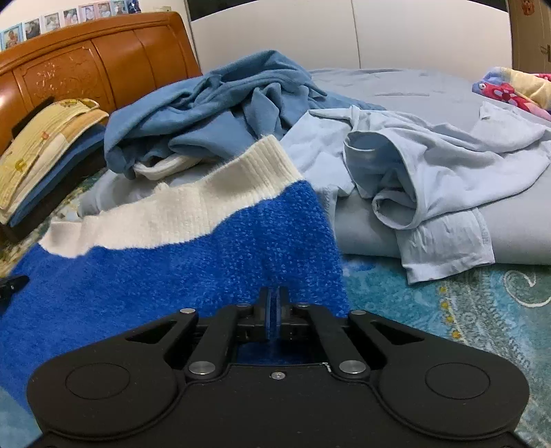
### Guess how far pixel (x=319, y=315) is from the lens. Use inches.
Estimated at 3.6 inches.

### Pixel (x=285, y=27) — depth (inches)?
The depth is 45.8 inches.

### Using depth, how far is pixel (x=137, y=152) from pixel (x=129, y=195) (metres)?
0.063 metres

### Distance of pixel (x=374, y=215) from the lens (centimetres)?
Around 20.7 centimetres.

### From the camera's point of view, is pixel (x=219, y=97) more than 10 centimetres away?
yes

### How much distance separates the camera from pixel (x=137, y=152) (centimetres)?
It's about 28.1 centimetres away.

